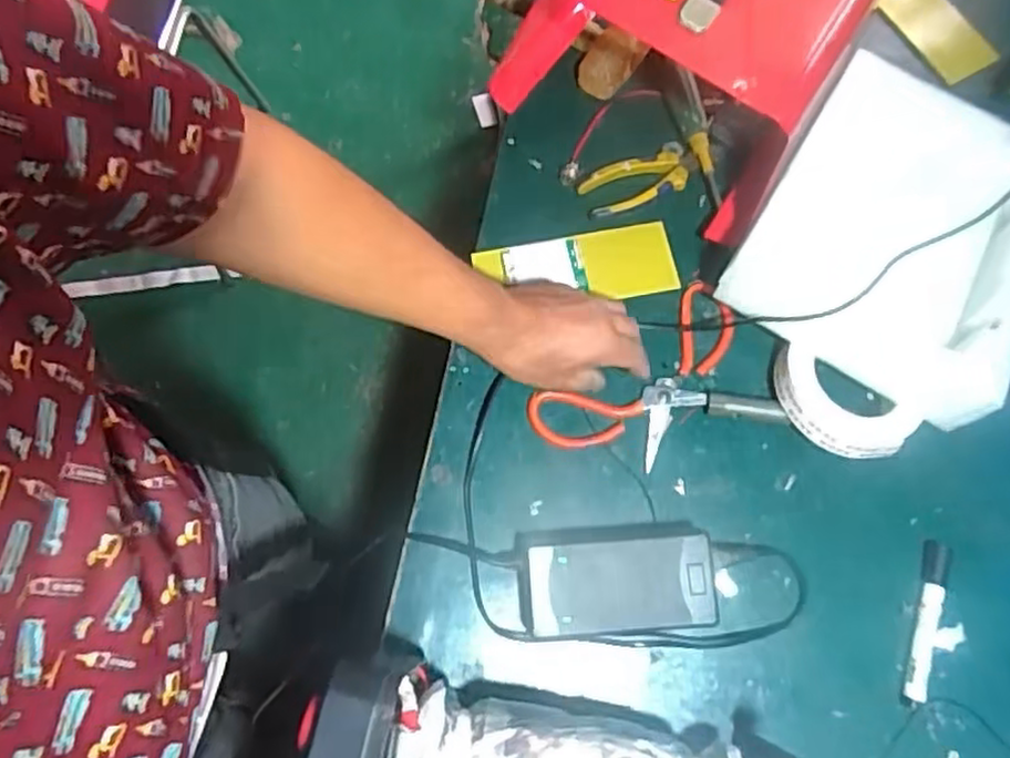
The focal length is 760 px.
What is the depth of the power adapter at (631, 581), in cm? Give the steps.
Edges: (517, 588), (715, 576)
Real size ≈ 15.8 cm
Size in the image = √((715 - 517)² + (588 - 576)²) = 198 px
Distance from the camera = focal length · real size / size in the image = 760 · 15.8 / 198 = 60.6 cm
